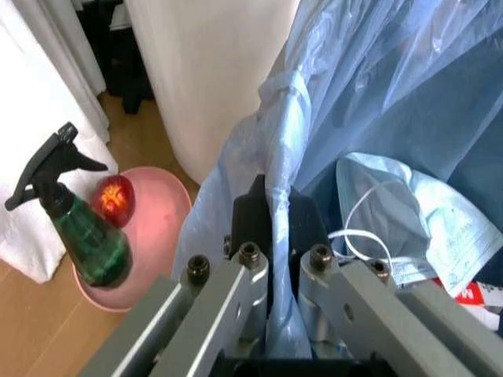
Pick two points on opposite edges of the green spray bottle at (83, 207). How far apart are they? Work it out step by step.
Physical size ≈ 19.2 cm
Edges: (30, 158), (130, 250)
Size in pixels = √((130 - 30)² + (250 - 158)²) = 136 px
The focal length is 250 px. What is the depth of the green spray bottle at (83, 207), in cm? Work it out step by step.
Depth = focal length · physical size / size in pixels = 250 · 19.2 / 136 = 35.3 cm
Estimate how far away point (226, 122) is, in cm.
36.9
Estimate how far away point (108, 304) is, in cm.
40.8
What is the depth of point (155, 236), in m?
0.466
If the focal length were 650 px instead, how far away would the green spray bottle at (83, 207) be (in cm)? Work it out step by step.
Depth = focal length · physical size / size in pixels = 650 · 19.2 / 136 = 91.8 cm
